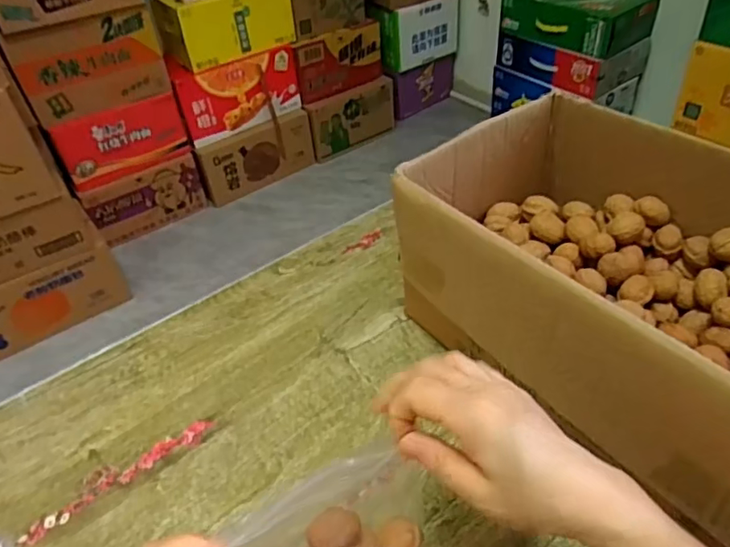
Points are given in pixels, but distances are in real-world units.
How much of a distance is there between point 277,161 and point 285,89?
23.7cm

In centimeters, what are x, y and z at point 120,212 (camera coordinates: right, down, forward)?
(-74.4, -18.6, 175.7)

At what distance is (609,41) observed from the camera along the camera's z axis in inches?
59.29

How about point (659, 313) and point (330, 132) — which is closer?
point (659, 313)

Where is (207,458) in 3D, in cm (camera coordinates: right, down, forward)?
(-13.9, 16.4, 51.1)

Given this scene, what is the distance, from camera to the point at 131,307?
160.1cm

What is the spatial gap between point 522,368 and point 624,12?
140.7 centimetres

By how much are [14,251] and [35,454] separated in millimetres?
1032

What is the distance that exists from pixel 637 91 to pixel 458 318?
1.534 m

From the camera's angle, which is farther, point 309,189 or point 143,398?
point 309,189

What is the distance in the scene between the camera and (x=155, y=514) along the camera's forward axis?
47.7cm

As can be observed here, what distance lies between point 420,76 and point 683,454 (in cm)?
208.0

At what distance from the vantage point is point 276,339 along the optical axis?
611 mm

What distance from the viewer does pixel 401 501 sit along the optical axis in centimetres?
46.5

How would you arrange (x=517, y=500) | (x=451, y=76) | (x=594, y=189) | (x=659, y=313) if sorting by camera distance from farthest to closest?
1. (x=451, y=76)
2. (x=594, y=189)
3. (x=659, y=313)
4. (x=517, y=500)

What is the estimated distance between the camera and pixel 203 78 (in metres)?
1.701

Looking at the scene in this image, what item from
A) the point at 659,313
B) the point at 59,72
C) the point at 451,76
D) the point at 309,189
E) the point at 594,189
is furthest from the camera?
the point at 451,76

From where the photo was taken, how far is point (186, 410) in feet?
1.808

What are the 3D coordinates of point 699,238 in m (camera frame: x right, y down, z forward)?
(0.319, -0.034, 0.527)

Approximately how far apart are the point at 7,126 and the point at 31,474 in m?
0.988

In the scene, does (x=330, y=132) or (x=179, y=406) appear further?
(x=330, y=132)

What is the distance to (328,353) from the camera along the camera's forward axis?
59.0 centimetres

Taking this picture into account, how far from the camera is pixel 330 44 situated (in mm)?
1931
